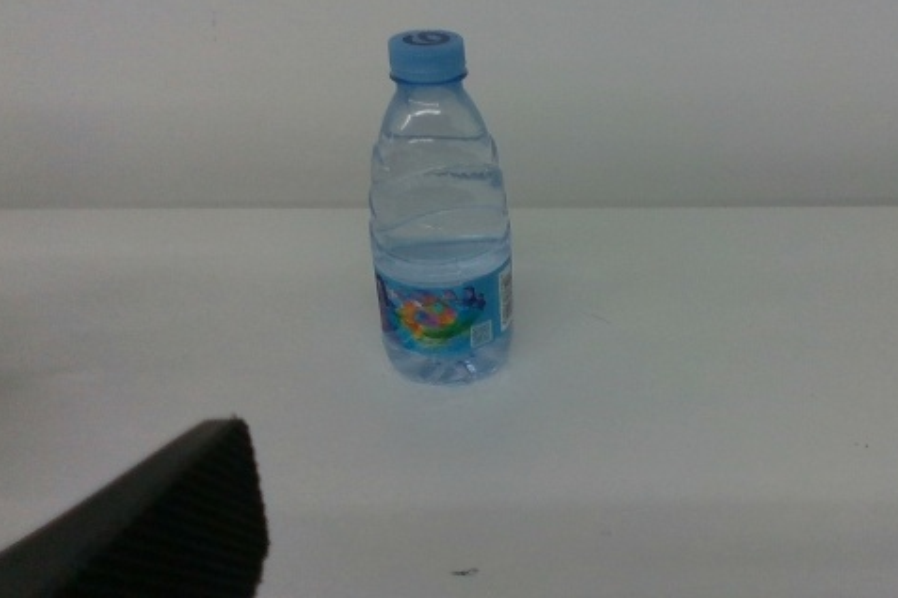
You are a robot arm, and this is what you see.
### how long is the thing, the bottle
0.160 m

### Planning a pinch grasp on the bottle: how wide is it?
0.060 m

### Estimate the distance between the camera and the bottle.
0.361 m

